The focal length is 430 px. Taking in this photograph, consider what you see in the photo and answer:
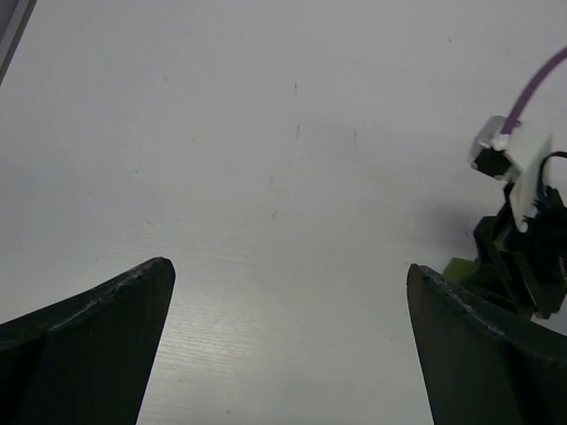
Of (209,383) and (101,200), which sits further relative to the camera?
(101,200)

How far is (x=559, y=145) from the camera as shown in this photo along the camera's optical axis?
0.506 metres

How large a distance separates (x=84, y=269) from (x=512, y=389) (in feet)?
1.251

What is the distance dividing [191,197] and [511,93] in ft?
1.347

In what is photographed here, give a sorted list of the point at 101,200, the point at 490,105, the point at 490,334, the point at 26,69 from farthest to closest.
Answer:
1. the point at 490,105
2. the point at 26,69
3. the point at 101,200
4. the point at 490,334

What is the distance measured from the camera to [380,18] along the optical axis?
21.41 inches

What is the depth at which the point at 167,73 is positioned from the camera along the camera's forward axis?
1.548 feet

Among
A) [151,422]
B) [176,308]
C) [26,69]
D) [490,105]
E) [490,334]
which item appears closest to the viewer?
[490,334]

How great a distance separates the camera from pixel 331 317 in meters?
0.396

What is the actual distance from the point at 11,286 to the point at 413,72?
474 mm

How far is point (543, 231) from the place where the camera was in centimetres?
30.2

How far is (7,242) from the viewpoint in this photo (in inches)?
15.22

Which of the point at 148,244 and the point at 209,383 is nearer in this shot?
the point at 209,383

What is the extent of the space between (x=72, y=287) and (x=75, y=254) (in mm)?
30

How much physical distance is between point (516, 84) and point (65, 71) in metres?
0.526

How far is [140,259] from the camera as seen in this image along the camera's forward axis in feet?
1.296

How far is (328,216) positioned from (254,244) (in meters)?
0.080

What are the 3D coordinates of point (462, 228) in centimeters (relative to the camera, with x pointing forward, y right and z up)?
(44.7, 19.0, -1.7)

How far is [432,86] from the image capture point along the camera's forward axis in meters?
0.514

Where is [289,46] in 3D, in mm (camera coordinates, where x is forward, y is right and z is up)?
(507, 7, 192)

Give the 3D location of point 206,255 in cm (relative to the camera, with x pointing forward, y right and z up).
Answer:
(40.3, -7.1, -4.0)

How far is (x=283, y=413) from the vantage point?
36.1cm

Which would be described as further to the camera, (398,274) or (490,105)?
(490,105)
